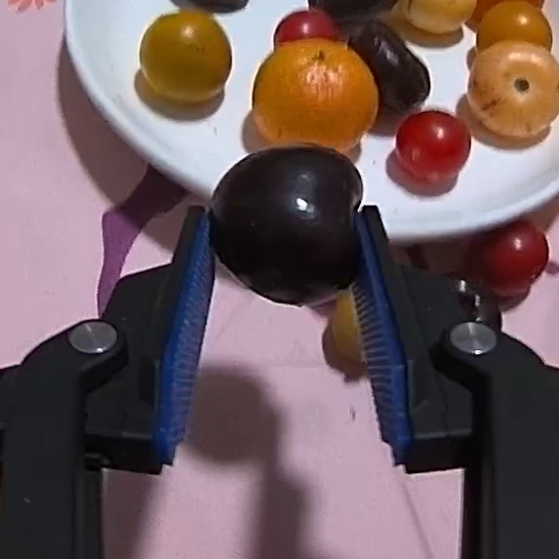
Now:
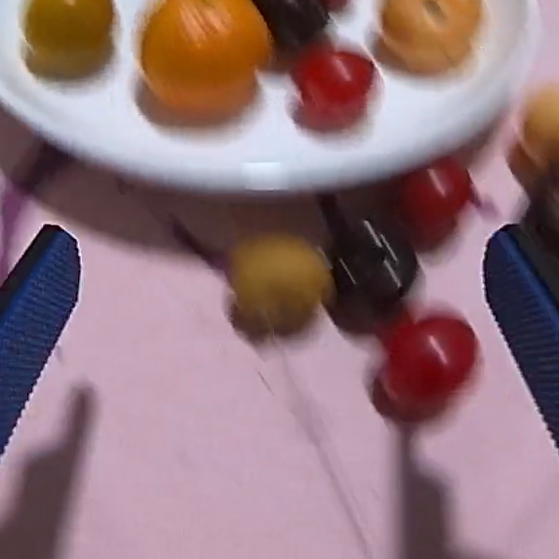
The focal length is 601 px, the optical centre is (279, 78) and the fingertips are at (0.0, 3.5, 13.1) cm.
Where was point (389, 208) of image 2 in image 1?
[471, 263]
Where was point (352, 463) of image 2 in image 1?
[428, 494]
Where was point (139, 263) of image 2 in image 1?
[245, 295]
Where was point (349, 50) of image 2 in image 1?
[445, 111]
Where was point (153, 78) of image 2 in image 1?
[264, 120]
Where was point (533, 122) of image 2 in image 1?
out of view
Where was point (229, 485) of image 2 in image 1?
[319, 508]
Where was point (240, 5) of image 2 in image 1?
[352, 60]
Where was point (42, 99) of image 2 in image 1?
[154, 128]
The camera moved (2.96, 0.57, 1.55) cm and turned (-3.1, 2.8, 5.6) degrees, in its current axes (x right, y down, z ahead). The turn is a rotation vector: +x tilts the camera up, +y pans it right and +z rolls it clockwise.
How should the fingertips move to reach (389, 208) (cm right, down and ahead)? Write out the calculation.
Match in image 1: (471, 263)
Lens distortion: too large to triangulate
Depth ≈ 19.3 cm
Right of the camera = (x − centre x) × depth ÷ focal length = (389 − 279) × 19.3 ÷ 601 = 3.5 cm
Down from the camera = (y − centre y) × depth ÷ focal length = (208 − 78) × 19.3 ÷ 601 = 4.2 cm
Offset = (right, down, depth) − fingertips = (3.5, 4.2, 19.3) − (0.0, 3.5, 13.1) = (3.5, 0.7, 6.2) cm
Between the fingers? no
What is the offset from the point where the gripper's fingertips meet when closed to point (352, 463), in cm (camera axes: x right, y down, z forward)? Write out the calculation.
Match in image 1: (428, 494)
Lens distortion: too large to triangulate
Depth ≈ 14.4 cm
Right of the camera ≈ 2.1 cm
Down from the camera ≈ 10.9 cm
Offset = (right, down, depth) − fingertips = (2.1, 10.9, 14.4) − (0.0, 3.5, 13.1) = (2.1, 7.4, 1.3) cm
Between the fingers? no
